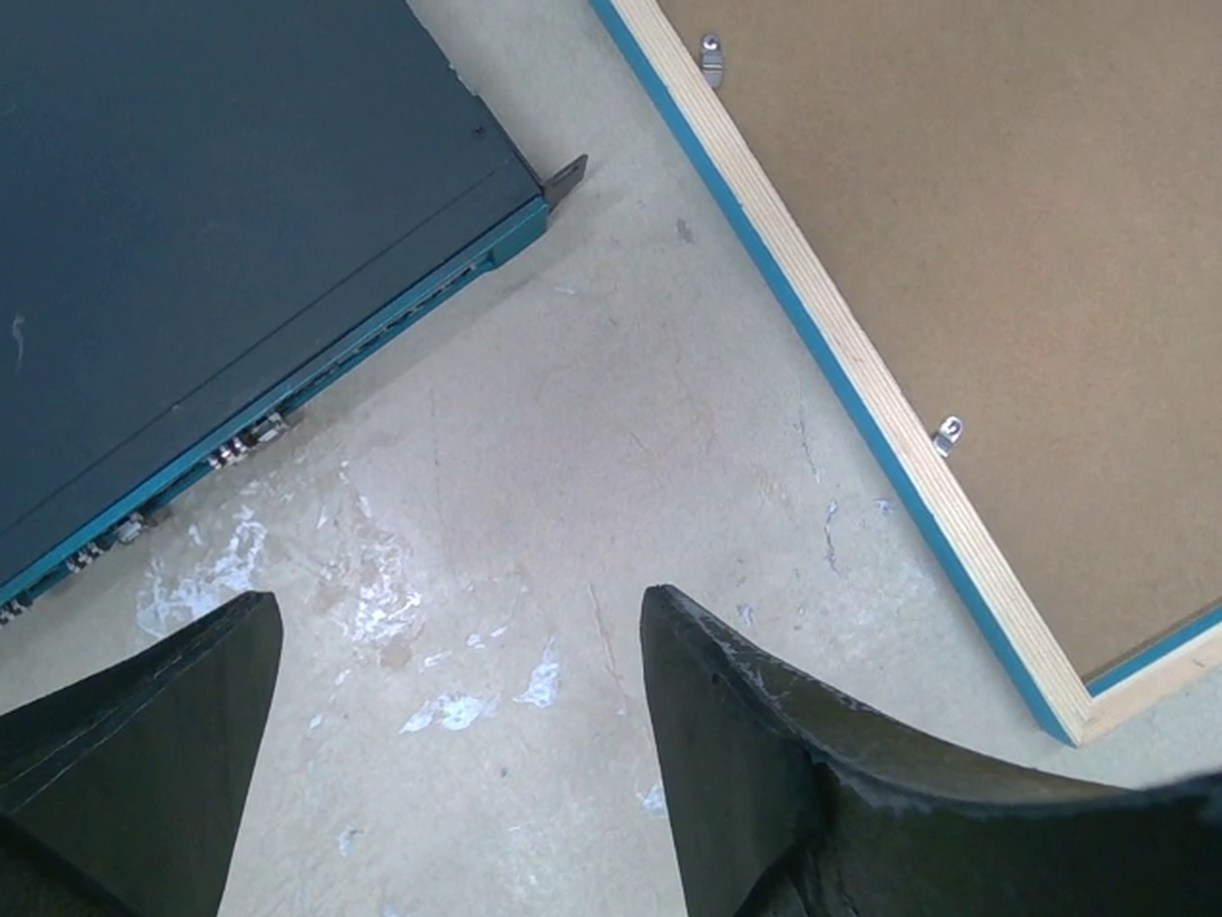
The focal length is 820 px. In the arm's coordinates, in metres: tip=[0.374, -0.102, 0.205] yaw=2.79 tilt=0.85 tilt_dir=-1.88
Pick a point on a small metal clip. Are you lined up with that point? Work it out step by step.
Small metal clip: pixel (713, 65)
Going straight down, the gripper lands at: (506, 535)
Offset right in the picture ≈ 0.081 m
Offset up in the picture ≈ 0.184 m
Picture right, in the arm's axes = (cos(yaw), sin(yaw)) = (cos(2.79), sin(2.79)) = (-0.939, 0.344)
Picture up, in the arm's axes = (-sin(yaw), cos(yaw)) = (-0.344, -0.939)
Move = offset right × picture right + offset up × picture up = 0.081 × (-0.939, 0.344) + 0.184 × (-0.344, -0.939) = (-0.139, -0.145) m
Target = tip + move = (0.374, -0.102) + (-0.139, -0.145) = (0.235, -0.247) m
Distance to move = √((-0.139)² + (-0.145)²) = 0.201 m
Lined up (within 0.02 m)? 0.201 ≥ 0.02, so no
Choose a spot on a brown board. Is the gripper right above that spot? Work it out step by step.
Brown board: pixel (1028, 157)
Going straight down, the gripper lands at: (506, 535)
Offset right in the picture ≈ 0.206 m
Offset up in the picture ≈ 0.149 m
Picture right, in the arm's axes = (cos(yaw), sin(yaw)) = (cos(2.79), sin(2.79)) = (-0.939, 0.344)
Picture up, in the arm's axes = (-sin(yaw), cos(yaw)) = (-0.344, -0.939)
Move = offset right × picture right + offset up × picture up = 0.206 × (-0.939, 0.344) + 0.149 × (-0.344, -0.939) = (-0.245, -0.069) m
Target = tip + move = (0.374, -0.102) + (-0.245, -0.069) = (0.129, -0.171) m
Distance to move = √((-0.245)² + (-0.069)²) = 0.255 m
Lined up (within 0.02 m)? 0.255 ≥ 0.02, so no
